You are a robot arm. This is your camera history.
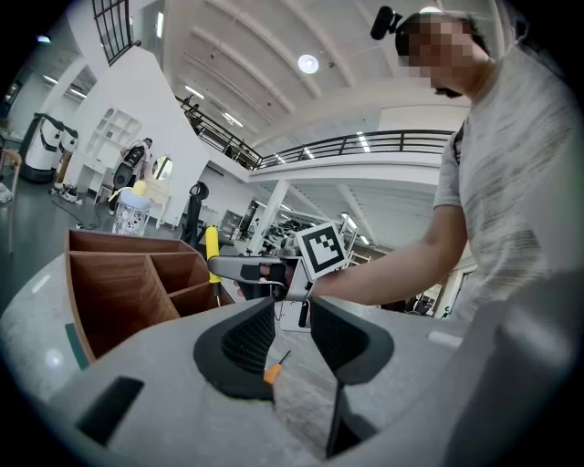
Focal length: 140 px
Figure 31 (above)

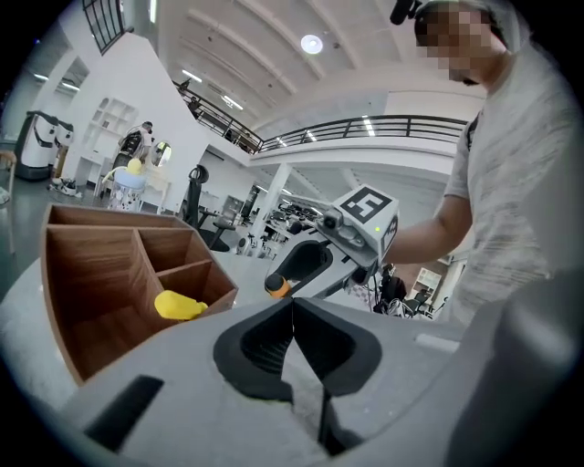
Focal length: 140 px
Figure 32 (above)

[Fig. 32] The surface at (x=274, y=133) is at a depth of 4.5 metres.
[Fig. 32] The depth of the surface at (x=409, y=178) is 2.0 metres.
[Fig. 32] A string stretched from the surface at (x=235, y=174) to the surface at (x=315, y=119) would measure 3.5 metres.
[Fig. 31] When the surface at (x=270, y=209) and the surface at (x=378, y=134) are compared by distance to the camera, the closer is the surface at (x=378, y=134).
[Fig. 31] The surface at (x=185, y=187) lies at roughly 2.7 metres from the camera.
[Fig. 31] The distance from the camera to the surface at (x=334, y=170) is 2.5 metres.
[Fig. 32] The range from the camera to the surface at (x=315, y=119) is 3.4 metres.
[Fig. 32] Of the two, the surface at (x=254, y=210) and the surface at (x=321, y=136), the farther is the surface at (x=254, y=210).
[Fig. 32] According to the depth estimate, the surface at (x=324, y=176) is 3.6 metres from the camera.
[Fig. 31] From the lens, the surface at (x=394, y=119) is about 2.1 metres away.
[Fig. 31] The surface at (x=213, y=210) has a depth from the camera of 4.8 metres.
